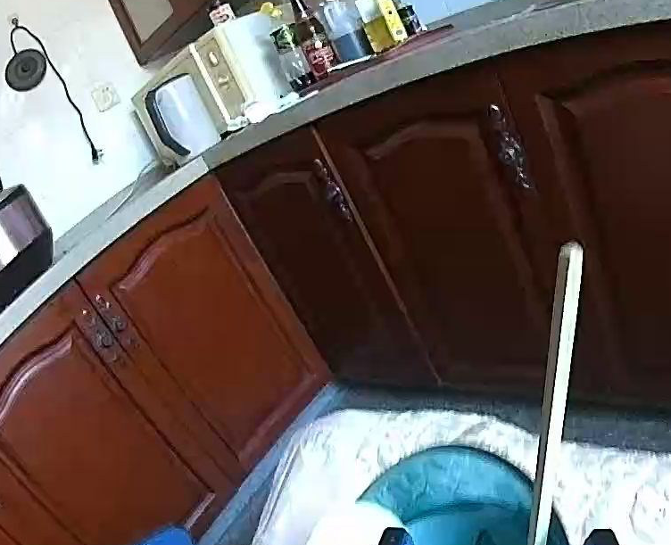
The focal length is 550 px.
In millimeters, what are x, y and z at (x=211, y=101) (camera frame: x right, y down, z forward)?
(-357, -474, 1439)

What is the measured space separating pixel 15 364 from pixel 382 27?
41.55 inches

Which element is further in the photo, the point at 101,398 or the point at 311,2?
the point at 311,2

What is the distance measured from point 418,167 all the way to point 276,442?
0.844 m

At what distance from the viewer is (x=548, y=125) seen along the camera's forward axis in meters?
0.750

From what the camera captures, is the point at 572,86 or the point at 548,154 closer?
the point at 572,86

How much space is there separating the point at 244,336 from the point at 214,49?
2.517ft

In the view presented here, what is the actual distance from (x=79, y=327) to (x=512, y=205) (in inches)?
35.26

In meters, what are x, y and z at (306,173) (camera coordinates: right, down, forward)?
(-0.066, -0.206, 1.139)

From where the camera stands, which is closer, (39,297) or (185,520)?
(39,297)

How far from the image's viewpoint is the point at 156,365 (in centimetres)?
121.0

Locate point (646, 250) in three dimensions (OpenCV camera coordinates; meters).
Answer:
(0.464, -0.052, 0.744)

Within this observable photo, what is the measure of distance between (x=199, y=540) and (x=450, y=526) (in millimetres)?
1198

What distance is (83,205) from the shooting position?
5.350ft

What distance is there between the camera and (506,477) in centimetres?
20.2

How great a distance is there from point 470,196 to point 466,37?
284mm

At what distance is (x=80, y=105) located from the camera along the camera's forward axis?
163.1 cm

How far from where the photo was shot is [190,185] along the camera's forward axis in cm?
130.0

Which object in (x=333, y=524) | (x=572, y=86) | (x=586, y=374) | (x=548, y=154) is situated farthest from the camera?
(x=586, y=374)

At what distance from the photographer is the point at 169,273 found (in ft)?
4.095

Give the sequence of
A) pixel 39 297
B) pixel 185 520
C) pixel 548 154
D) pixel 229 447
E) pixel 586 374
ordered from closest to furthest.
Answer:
1. pixel 548 154
2. pixel 586 374
3. pixel 39 297
4. pixel 185 520
5. pixel 229 447

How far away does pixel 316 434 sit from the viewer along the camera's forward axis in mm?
459

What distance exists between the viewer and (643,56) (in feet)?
1.970
